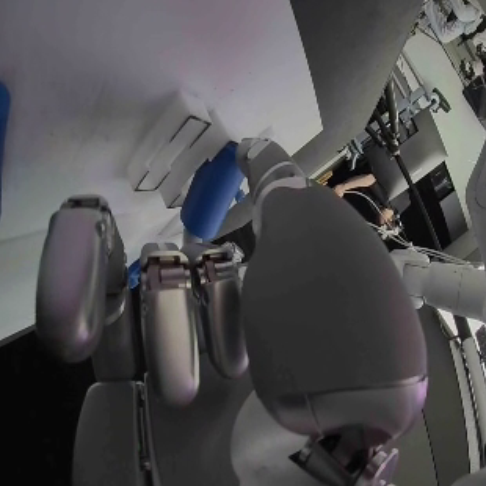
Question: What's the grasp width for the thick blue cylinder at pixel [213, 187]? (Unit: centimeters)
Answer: Approx. 2.9 cm.

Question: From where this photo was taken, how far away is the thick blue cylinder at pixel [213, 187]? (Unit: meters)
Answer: Approx. 0.135 m.

